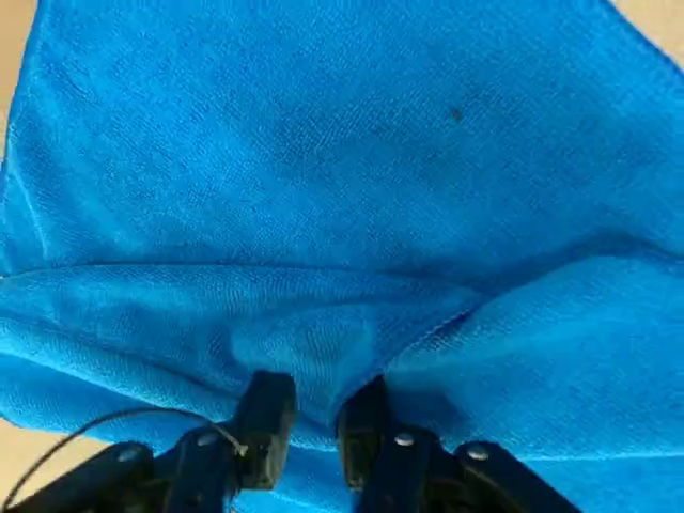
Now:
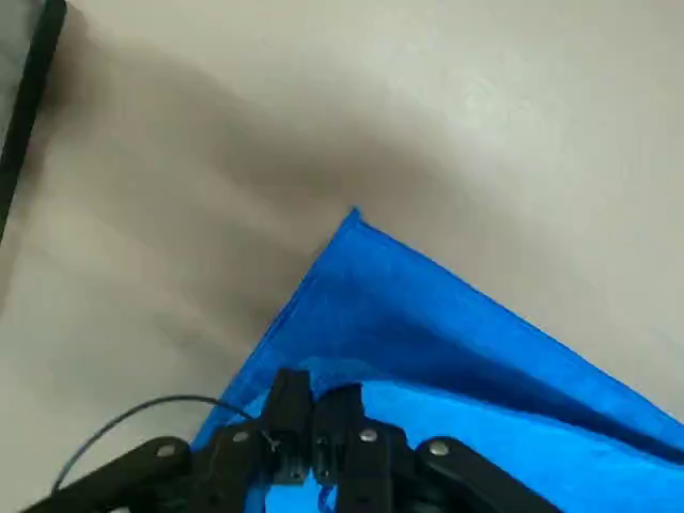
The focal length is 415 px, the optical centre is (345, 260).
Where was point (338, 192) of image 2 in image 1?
out of view
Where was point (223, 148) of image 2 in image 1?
out of view
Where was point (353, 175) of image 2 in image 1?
out of view
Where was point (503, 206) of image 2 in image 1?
out of view
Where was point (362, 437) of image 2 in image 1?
on the gripper
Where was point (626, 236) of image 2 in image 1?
out of view
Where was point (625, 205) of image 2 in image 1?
out of view
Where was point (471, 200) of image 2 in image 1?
out of view
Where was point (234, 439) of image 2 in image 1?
on the gripper
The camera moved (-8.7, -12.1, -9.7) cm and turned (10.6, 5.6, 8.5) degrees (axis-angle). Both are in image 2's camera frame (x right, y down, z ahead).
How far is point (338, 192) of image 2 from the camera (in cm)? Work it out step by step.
In image 1: out of view, so can't triangulate
Depth by eye: about 22.3 cm
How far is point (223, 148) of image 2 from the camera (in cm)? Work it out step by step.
In image 1: out of view, so can't triangulate
Depth by eye: about 22.3 cm
